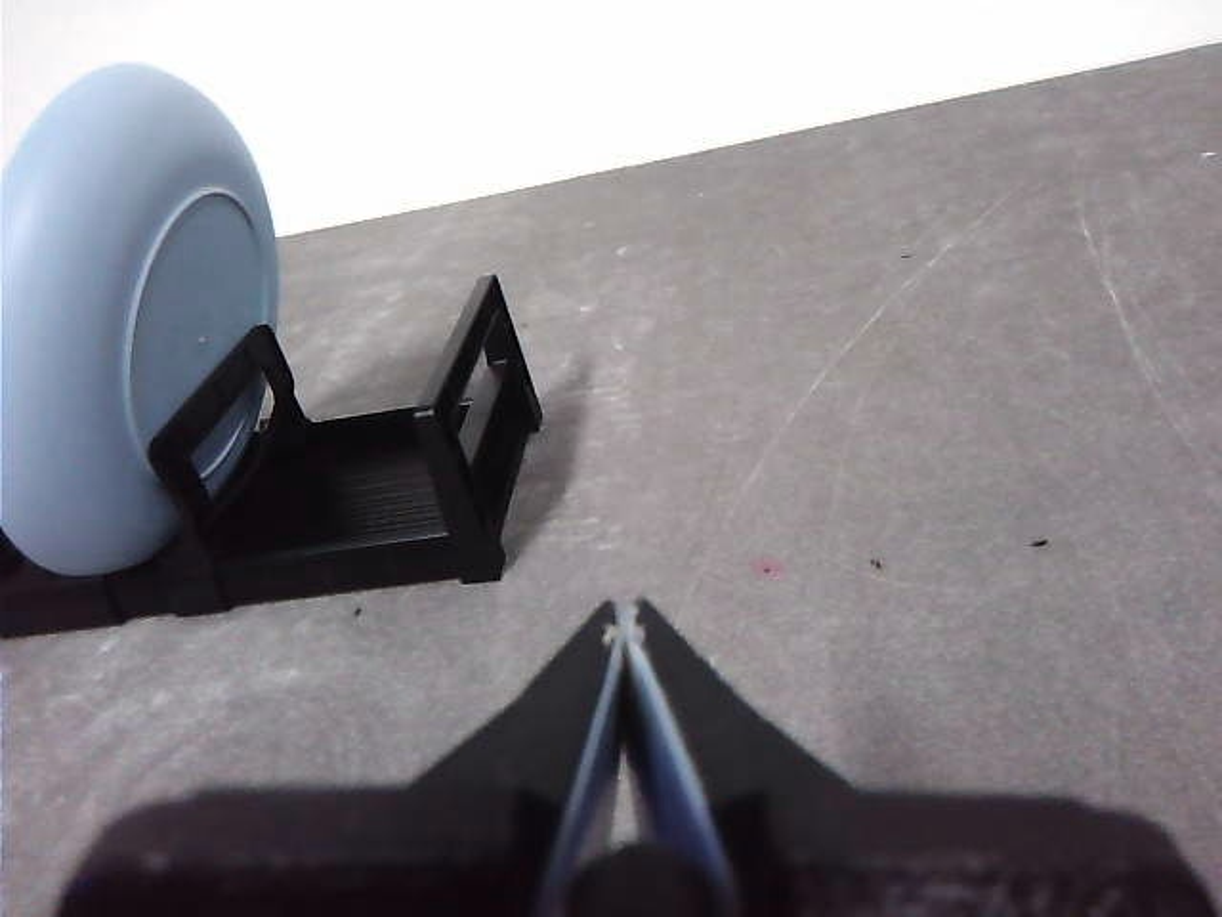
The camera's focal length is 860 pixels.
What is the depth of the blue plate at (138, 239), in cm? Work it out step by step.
Physical span ≈ 18.1 cm
Edges: (138, 67), (138, 562)
Apparent span = 562 - 67 = 495 px
Distance = focal length × physical span / apparent span = 860 × 18.1 / 495 = 31.4 cm
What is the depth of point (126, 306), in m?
0.286
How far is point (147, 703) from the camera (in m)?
0.318
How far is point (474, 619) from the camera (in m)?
0.320
